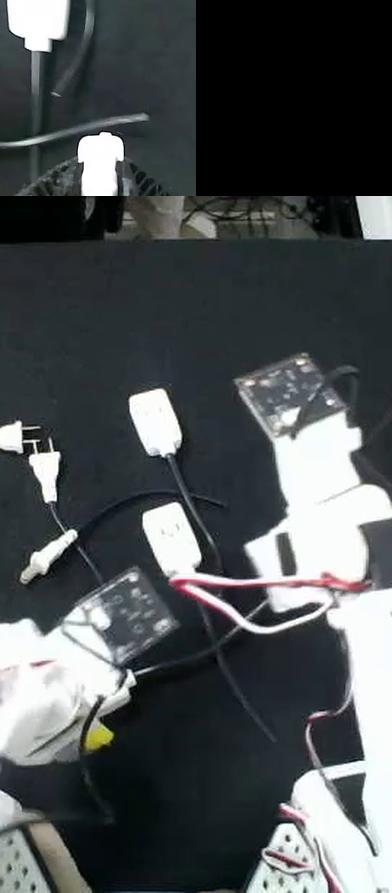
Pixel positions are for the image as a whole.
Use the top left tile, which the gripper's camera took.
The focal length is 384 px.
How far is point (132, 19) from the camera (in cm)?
23.1
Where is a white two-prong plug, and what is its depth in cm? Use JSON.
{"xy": [99, 195], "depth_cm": 12.2}
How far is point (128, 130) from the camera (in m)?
0.239
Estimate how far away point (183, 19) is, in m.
0.233
